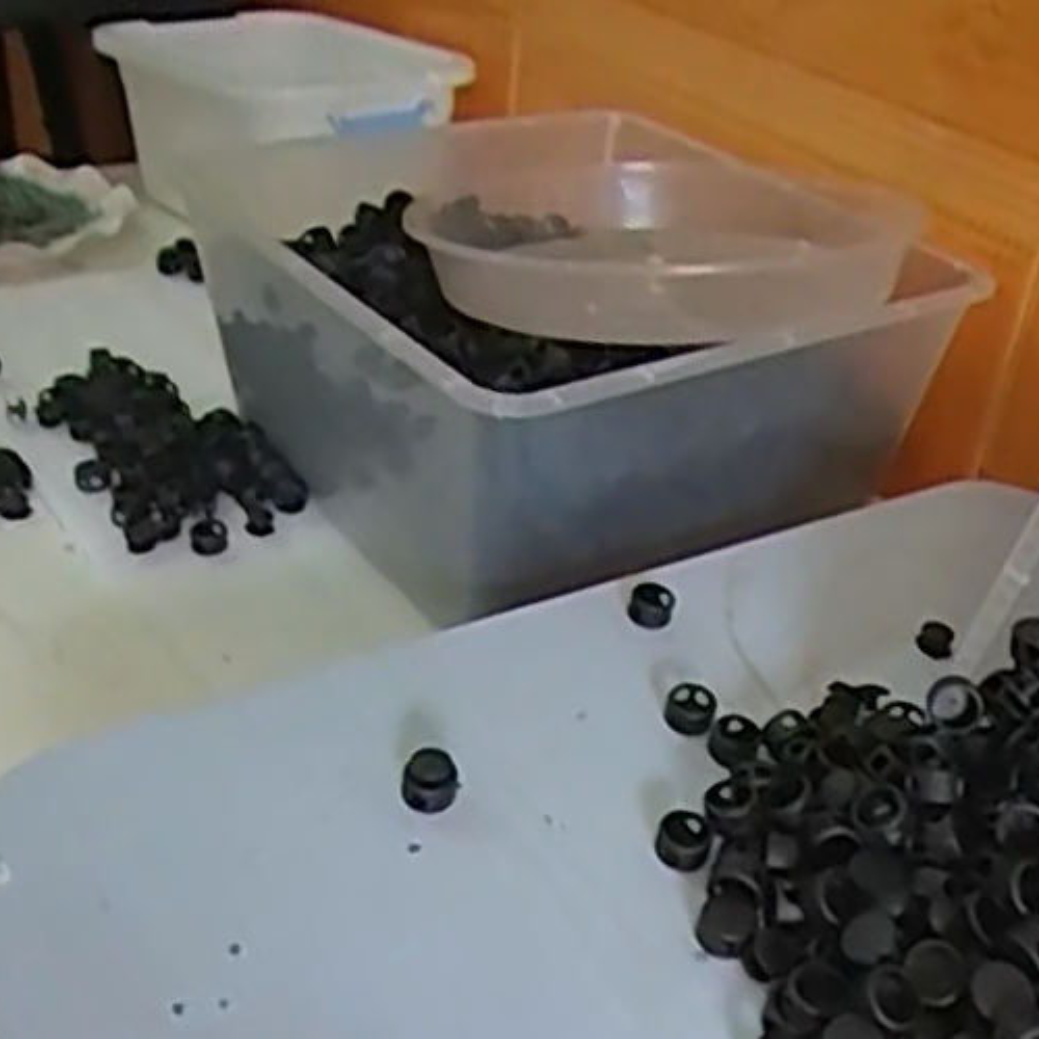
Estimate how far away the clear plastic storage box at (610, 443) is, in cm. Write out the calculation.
Edges: (227, 363), (992, 287)
Real span ≈ 38.0 cm
Span in the image = sqrt((992 - 227)^2 + (363 - 287)^2) = 769 px
Focal length ≈ 1350 px
Distance from the camera = focal length * real span / span in the image = 1350 * 38.0 / 769 = 66.7 cm
